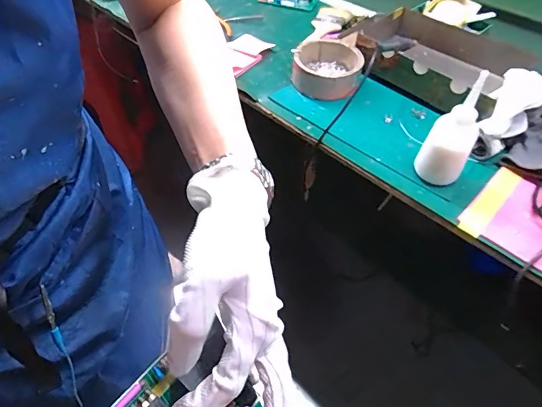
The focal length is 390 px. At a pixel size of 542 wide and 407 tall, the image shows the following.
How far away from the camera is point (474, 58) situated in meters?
0.75

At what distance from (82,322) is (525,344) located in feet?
4.42

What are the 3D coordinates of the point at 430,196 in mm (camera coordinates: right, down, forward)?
(233, -11, 593)

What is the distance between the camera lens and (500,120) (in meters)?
0.62

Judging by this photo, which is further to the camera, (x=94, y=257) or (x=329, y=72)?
(x=329, y=72)

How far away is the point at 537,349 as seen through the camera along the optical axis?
128.4 cm

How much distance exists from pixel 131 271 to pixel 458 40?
720mm

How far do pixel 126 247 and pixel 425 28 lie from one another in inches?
28.34

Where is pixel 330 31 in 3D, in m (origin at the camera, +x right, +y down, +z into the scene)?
(0.133, -0.387, 0.881)

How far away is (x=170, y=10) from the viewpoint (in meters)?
0.33

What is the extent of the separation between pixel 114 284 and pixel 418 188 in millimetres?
453

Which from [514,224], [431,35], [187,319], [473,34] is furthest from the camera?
[431,35]

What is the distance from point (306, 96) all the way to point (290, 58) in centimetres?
14.1

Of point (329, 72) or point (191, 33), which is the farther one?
point (329, 72)

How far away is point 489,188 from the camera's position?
1.986ft

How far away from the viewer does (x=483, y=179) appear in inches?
24.40

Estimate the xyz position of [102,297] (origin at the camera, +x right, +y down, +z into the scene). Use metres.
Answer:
(-0.214, 0.119, 0.495)

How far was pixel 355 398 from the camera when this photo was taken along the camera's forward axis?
1101 millimetres

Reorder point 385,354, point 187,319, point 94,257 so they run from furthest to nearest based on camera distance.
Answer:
point 385,354 > point 94,257 > point 187,319

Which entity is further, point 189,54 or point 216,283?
point 189,54

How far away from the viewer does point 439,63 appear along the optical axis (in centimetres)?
79.1

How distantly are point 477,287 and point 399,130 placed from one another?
2.975 feet

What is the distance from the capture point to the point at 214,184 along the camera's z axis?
25.0 cm
